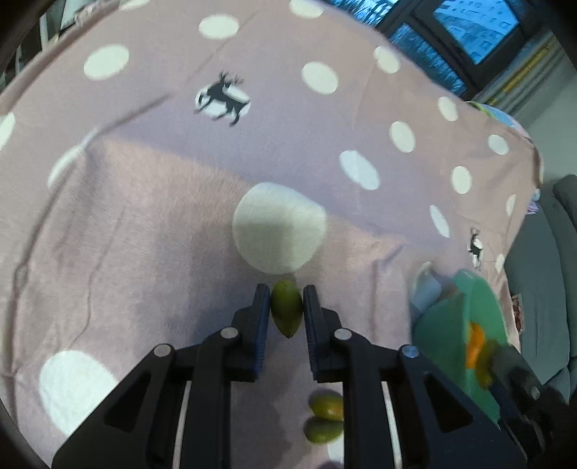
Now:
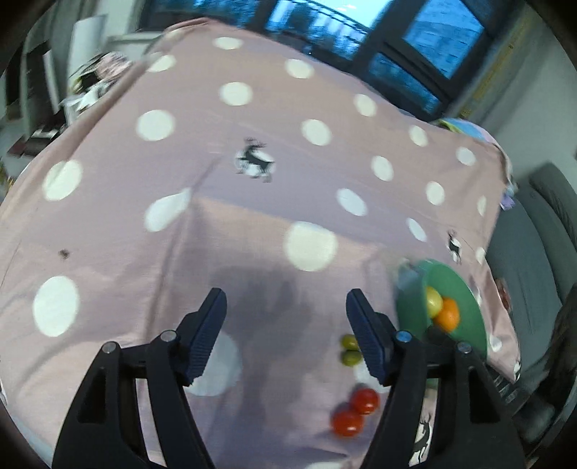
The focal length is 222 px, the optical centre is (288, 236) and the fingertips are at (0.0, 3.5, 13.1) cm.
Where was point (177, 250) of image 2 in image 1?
[47, 224]
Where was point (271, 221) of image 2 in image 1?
[215, 179]
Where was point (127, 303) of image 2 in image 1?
out of view
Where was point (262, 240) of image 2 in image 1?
[194, 212]
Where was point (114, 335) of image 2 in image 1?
out of view
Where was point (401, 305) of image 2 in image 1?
[424, 338]
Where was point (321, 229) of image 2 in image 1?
[302, 200]
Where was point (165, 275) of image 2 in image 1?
[25, 264]
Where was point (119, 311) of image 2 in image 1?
out of view
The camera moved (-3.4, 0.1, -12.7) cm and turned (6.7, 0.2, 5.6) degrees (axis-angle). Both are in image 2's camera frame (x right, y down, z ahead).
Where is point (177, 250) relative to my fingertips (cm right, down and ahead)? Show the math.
Match in image 1: (47, 224)
Lens distortion: too large to triangulate
Depth ≈ 19.7 cm
Right of the camera ≈ -10.9 cm
Down from the camera ≈ 1.5 cm
Offset = (right, down, depth) - fingertips = (-10.9, 1.5, 19.7) - (0.0, 3.5, 13.1) = (-10.9, -2.0, 6.6) cm
Is that point where the fingertips would close? no
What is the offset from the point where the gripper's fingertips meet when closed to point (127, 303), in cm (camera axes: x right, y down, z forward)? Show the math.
Match in image 1: out of view, so can't triangulate
Depth ≈ 15.1 cm
Right of the camera ≈ -14.4 cm
Down from the camera ≈ 6.0 cm
Offset = (right, down, depth) - fingertips = (-14.4, 6.0, 15.1) - (0.0, 3.5, 13.1) = (-14.4, 2.5, 2.0) cm
Is that point where the fingertips would close? no
